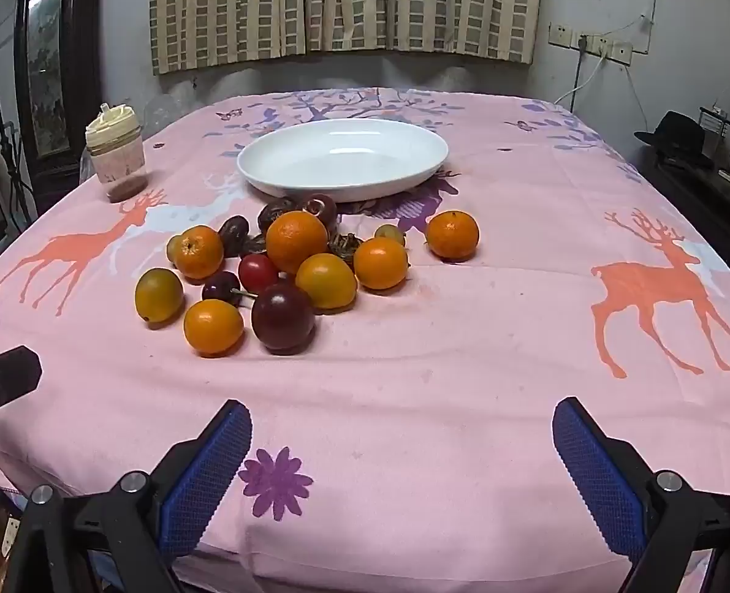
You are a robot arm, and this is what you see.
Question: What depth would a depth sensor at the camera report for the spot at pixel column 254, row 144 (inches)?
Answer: 18.3 inches

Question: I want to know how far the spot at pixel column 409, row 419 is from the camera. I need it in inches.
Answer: 7.0 inches

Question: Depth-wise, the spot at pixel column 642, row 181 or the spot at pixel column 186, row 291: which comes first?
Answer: The spot at pixel column 186, row 291

